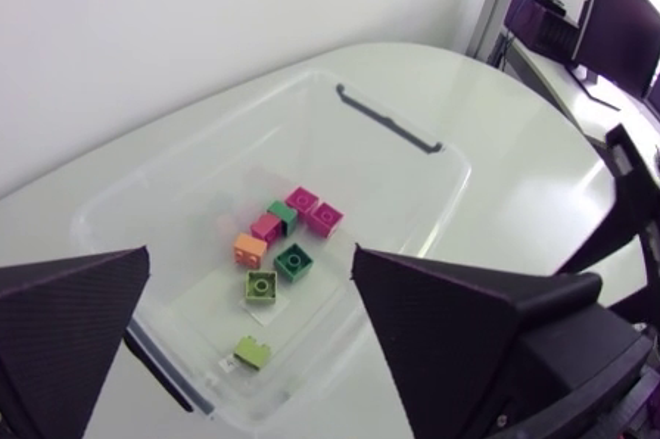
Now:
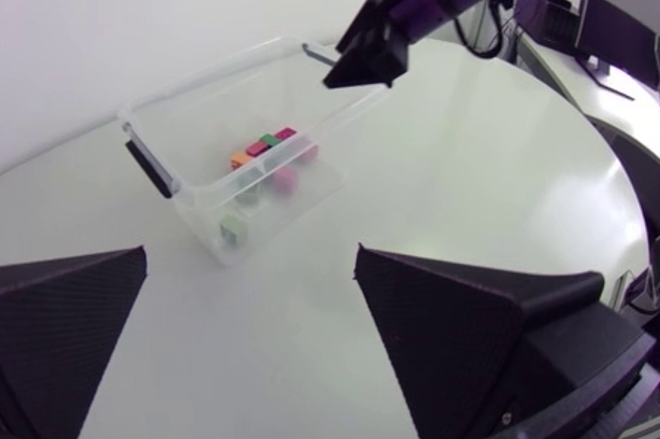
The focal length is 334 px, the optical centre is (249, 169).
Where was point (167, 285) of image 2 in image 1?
[173, 424]
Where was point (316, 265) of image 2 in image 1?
[355, 381]
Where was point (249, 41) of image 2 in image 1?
[233, 53]
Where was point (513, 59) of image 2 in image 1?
[498, 62]
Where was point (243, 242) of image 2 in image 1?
[264, 364]
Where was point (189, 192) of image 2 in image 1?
[238, 425]
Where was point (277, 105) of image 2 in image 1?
[292, 162]
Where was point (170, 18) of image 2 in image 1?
[132, 26]
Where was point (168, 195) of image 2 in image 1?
[192, 407]
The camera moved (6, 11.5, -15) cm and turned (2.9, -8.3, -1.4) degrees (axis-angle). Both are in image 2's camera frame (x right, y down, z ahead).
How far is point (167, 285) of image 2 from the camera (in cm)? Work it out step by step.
In image 1: (173, 424)
Lens distortion: too large to triangulate
Estimated depth ~ 39.7 cm
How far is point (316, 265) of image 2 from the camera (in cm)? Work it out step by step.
In image 1: (355, 381)
Lens distortion: too large to triangulate
Estimated depth ~ 40.3 cm
